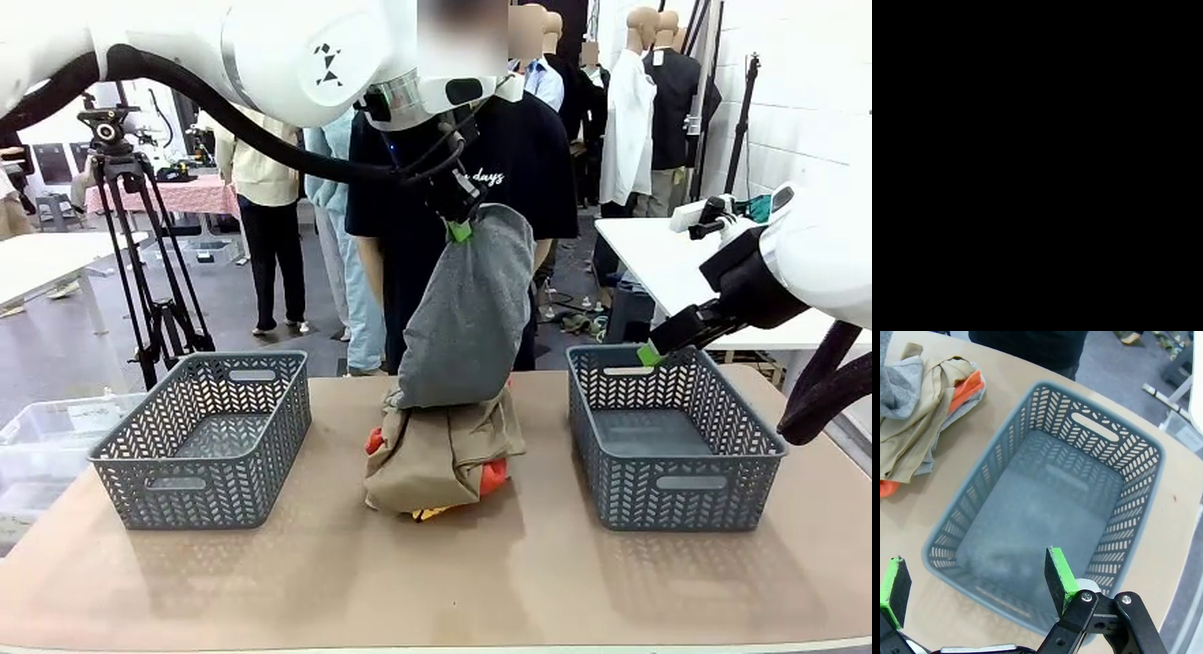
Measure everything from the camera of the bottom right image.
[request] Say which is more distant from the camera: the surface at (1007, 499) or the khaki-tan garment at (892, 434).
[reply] the surface at (1007, 499)
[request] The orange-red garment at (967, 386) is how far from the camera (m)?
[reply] 0.351 m
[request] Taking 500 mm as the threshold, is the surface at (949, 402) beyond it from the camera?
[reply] no
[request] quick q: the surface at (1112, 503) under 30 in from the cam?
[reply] yes
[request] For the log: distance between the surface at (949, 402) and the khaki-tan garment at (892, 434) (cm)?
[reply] 10.0 cm
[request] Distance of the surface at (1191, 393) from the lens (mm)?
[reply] 594 mm
